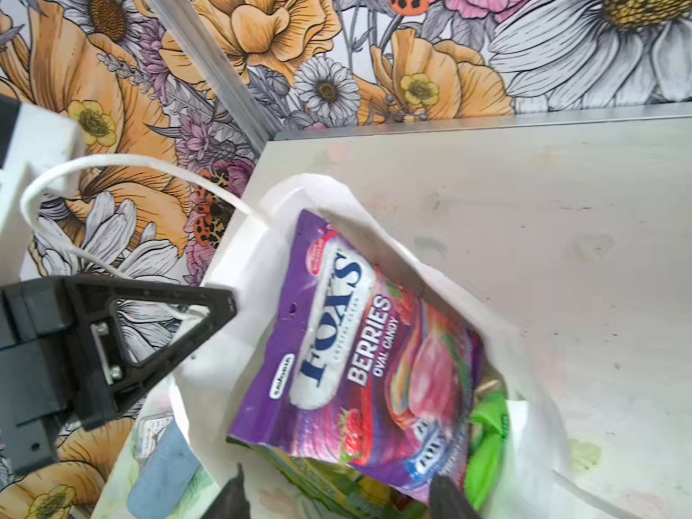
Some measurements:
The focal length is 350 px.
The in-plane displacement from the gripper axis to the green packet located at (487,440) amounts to 9.8 cm to the right and 9.3 cm down.
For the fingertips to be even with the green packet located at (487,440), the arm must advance 10.1 cm.
